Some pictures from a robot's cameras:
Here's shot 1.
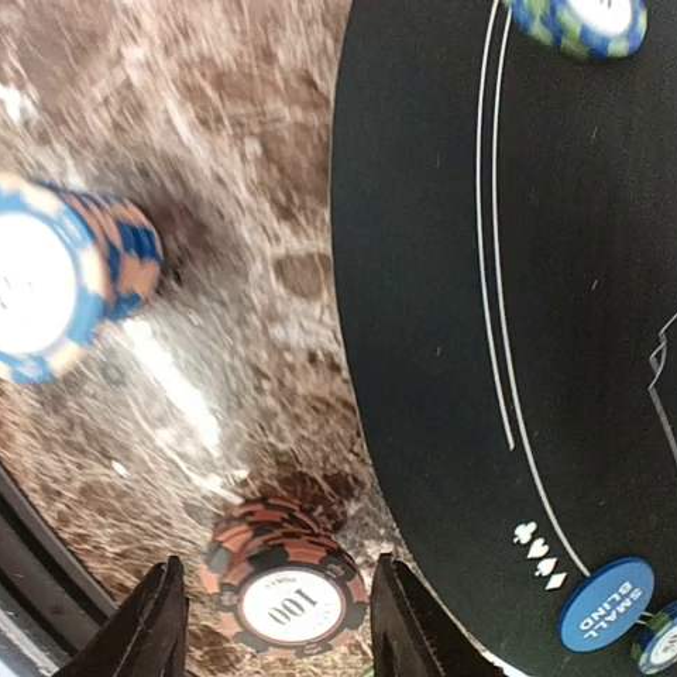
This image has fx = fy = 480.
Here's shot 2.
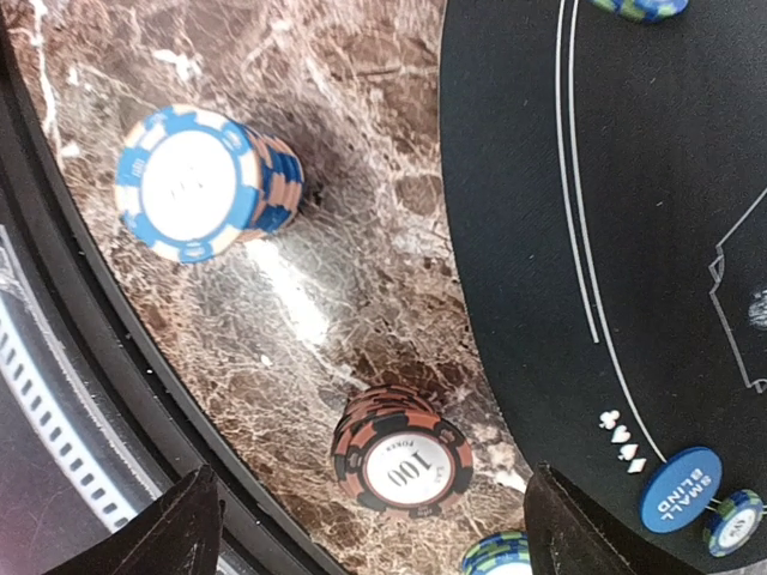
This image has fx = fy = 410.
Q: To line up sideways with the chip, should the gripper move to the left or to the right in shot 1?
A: right
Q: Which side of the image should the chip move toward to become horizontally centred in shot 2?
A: right
